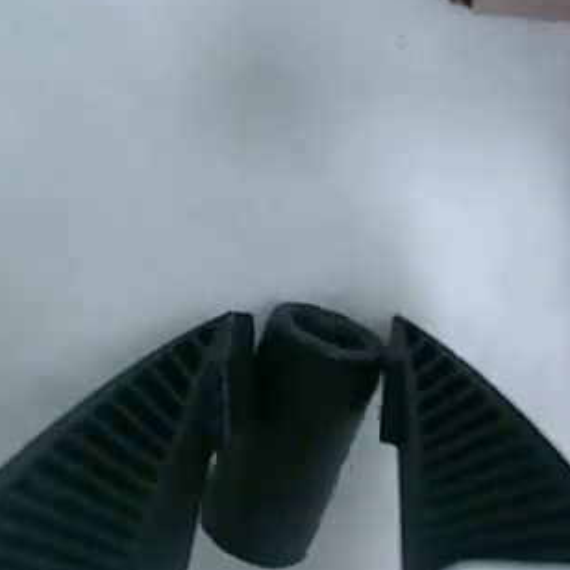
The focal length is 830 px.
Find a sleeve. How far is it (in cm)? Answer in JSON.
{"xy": [287, 443], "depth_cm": 12.8}
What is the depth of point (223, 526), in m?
0.14
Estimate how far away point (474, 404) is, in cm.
10.7
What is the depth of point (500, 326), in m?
0.13
